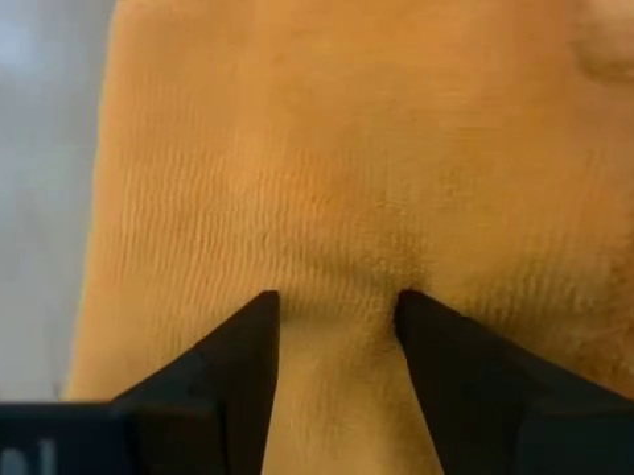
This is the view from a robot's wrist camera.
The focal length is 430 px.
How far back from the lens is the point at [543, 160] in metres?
~0.097 metres
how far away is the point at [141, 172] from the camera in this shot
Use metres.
~0.114 metres
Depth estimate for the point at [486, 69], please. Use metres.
~0.098 metres
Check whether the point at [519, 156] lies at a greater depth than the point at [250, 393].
yes
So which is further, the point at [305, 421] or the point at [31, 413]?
the point at [305, 421]
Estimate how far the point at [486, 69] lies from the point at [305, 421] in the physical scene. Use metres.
~0.098 metres
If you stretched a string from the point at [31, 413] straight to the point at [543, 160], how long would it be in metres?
~0.102 metres
